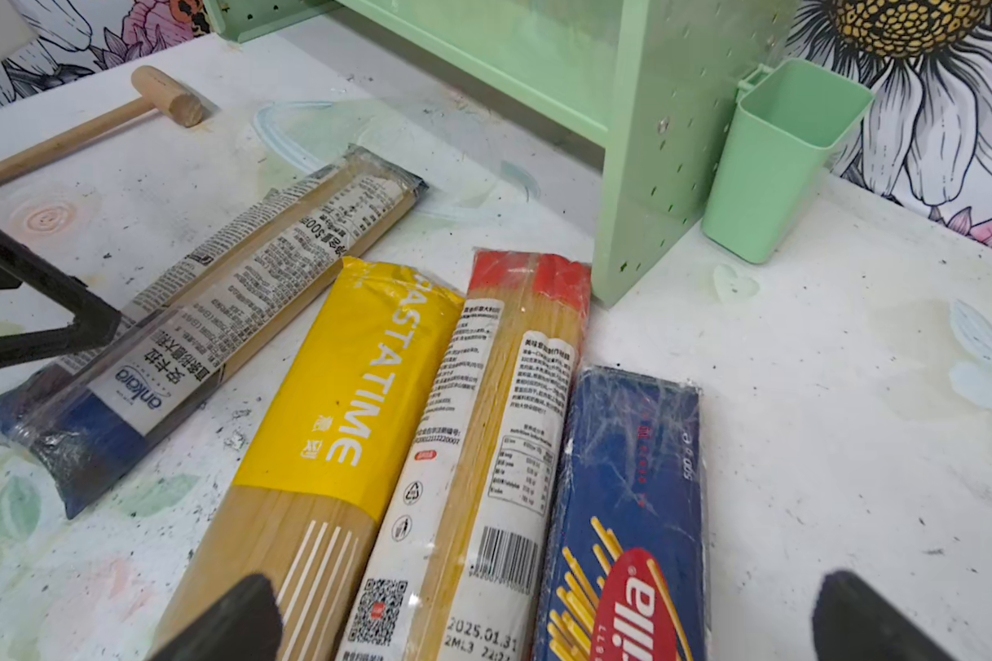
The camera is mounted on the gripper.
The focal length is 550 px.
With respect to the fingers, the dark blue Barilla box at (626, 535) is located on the right.
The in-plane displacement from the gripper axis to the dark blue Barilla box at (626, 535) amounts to 4 cm right and 11 cm down.
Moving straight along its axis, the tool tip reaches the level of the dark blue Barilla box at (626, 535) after 10 cm.
